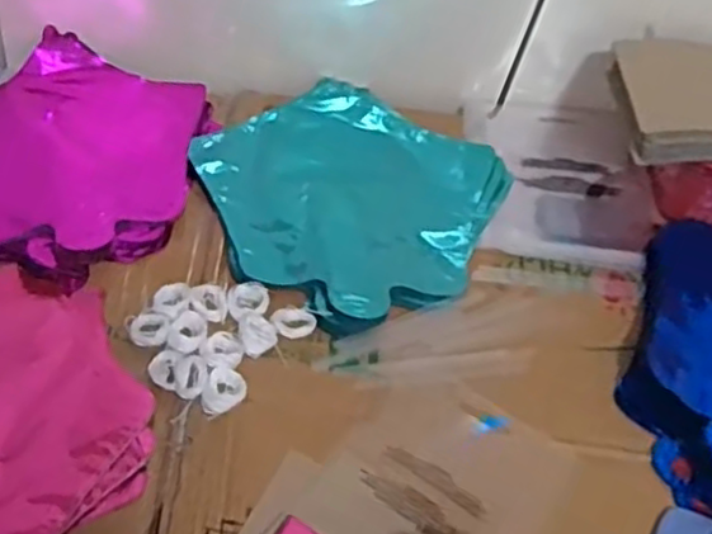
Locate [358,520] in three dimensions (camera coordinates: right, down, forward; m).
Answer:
(-0.002, 0.152, 0.512)

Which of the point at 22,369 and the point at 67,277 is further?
the point at 67,277

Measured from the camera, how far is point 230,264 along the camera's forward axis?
609mm

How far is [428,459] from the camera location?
544mm

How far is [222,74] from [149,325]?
27.0 cm

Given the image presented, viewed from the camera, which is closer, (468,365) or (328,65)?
(468,365)

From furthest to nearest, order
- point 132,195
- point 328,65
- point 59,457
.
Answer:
point 328,65
point 132,195
point 59,457

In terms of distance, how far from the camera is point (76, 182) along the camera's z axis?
63.1 centimetres

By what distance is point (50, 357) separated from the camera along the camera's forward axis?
0.527 meters

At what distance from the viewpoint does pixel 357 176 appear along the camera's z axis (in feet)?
2.271

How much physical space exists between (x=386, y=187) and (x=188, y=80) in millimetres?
202

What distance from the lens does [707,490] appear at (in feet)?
1.858

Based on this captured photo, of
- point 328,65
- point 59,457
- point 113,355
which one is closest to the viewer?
point 59,457

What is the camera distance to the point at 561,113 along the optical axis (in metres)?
0.805

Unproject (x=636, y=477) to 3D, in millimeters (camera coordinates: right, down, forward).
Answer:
(161, 129, 567)

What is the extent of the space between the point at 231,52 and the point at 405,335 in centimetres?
29.8

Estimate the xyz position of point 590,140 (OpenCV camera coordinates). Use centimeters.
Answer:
(19.0, -10.8, 80.4)

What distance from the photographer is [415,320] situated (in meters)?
0.606

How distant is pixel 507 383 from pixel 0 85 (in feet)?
1.642

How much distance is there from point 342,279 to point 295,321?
0.050m

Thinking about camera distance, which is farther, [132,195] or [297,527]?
[132,195]

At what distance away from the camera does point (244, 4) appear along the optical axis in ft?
2.303

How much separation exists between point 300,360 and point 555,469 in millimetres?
167
